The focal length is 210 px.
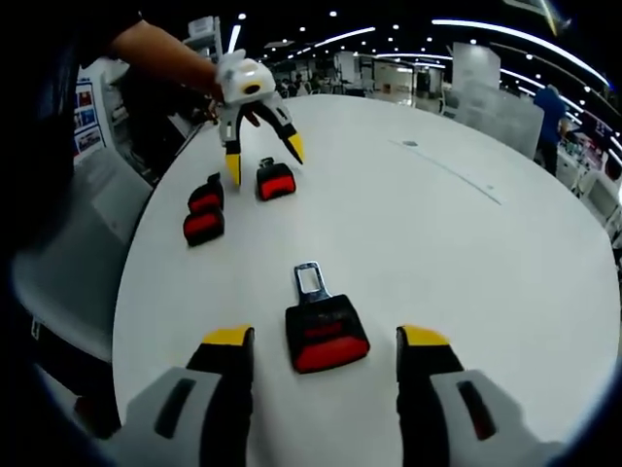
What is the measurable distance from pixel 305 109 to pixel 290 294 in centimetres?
91.8

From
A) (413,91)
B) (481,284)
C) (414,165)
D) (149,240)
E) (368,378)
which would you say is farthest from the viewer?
(413,91)

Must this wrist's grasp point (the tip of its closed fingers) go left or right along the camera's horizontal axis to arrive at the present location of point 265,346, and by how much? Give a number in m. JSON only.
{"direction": "left", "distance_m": 0.043}

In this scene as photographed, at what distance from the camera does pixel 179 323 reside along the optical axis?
5.79 inches

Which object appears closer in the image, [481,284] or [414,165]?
[481,284]

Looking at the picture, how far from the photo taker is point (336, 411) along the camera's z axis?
9.9 centimetres

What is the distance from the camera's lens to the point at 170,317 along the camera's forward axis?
0.151 metres

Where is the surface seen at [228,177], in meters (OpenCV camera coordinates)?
(-0.165, -0.113, 0.342)

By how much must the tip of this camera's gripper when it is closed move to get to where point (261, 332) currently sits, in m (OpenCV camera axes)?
(-0.048, 0.010, 0.018)

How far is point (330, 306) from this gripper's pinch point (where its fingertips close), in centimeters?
1.9

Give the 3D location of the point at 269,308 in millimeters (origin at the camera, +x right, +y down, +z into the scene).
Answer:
(-40, 57, 158)

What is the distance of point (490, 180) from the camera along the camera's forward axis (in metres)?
0.288

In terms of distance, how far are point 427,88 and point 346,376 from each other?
6335 millimetres

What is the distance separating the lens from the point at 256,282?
17.7 centimetres

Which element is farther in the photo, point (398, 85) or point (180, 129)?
point (398, 85)

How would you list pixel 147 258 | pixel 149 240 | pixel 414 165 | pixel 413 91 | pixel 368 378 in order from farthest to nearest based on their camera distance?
pixel 413 91 → pixel 414 165 → pixel 149 240 → pixel 147 258 → pixel 368 378

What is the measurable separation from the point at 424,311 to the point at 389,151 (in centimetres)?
33.2

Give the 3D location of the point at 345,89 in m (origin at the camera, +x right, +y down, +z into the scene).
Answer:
(0.718, -3.979, 4.375)

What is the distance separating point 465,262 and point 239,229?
254mm

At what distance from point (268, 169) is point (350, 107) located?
29.50 inches

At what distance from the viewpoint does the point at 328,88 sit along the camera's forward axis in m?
4.424

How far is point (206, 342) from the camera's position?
3.18 inches

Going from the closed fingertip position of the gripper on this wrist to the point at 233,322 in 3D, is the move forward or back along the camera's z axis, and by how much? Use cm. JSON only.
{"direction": "forward", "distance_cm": 2.4}

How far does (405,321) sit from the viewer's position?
0.140 metres

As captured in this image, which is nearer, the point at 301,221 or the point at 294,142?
the point at 301,221

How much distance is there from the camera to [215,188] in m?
0.256

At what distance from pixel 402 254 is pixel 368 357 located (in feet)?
0.340
